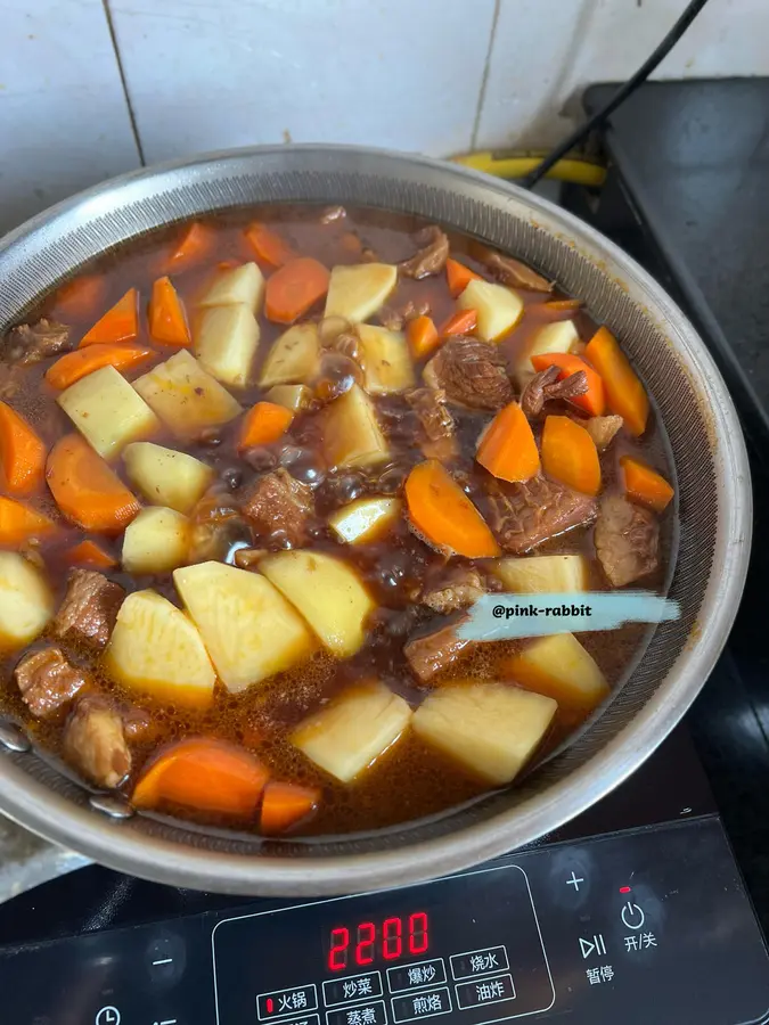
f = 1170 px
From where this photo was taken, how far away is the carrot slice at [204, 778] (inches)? Roughly 17.2 in from the viewpoint.
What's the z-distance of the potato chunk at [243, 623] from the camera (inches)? I'd say 18.1 in.
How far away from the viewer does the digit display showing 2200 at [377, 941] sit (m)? It's about 0.435 m away.
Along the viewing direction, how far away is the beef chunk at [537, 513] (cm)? 49.3 cm, roughly.
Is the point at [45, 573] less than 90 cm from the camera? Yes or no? Yes
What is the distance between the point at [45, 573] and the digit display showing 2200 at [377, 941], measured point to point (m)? My estimate is 0.196 m.
